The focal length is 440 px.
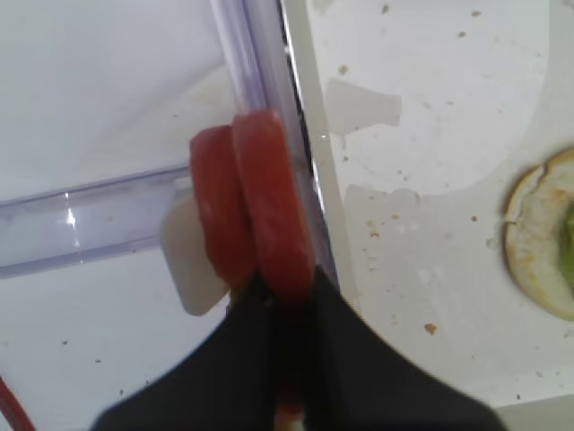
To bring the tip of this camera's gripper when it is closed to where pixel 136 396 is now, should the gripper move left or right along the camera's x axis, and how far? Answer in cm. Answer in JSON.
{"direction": "left", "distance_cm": 2.2}

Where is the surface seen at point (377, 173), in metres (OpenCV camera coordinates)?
(0.037, -0.009, 0.183)

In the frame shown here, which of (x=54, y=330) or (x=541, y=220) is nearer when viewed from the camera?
(x=541, y=220)

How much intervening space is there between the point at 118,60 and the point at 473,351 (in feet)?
0.690

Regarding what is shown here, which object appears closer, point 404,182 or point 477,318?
point 404,182

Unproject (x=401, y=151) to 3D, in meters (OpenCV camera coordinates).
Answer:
(0.046, -0.017, 0.180)

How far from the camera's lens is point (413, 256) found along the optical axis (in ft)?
0.654

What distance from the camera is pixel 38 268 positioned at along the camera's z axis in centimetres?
20.3

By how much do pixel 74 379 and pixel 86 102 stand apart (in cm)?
14.6

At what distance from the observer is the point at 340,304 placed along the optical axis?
0.093 metres

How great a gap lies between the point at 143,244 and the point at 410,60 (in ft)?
0.449

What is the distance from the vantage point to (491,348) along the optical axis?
0.221 meters

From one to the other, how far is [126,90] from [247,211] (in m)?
0.083

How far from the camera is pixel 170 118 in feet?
0.578

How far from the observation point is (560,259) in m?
0.185

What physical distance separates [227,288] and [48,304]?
11.7cm

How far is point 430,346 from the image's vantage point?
220 millimetres

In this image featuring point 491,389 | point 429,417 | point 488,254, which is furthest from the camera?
point 491,389

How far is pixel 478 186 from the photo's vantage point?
18.6 cm

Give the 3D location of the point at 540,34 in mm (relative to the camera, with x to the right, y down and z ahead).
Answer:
(92, -58, 162)

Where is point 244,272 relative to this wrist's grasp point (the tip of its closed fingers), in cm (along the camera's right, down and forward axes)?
(-1.4, -0.5, 1.0)

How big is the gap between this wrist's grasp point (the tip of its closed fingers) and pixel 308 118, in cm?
7.9

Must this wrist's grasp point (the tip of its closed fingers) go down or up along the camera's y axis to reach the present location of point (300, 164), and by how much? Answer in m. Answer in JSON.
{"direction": "up", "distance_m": 0.040}

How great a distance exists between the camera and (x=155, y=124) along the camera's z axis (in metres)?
0.177

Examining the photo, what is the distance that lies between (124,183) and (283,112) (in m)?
0.074

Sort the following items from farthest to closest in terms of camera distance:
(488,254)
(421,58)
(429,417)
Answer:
(488,254)
(421,58)
(429,417)
